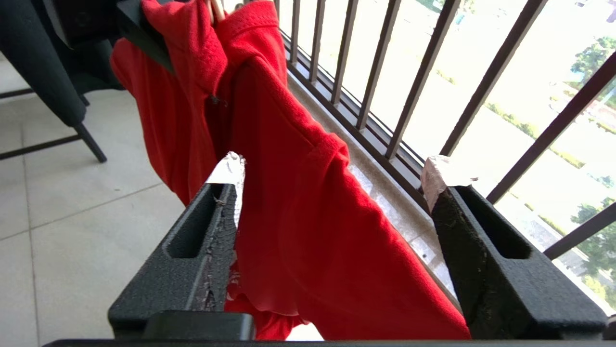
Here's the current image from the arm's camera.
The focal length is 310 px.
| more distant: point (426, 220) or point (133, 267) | Point (133, 267) |
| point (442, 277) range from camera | 724 mm |
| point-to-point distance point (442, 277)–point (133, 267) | 918 mm |
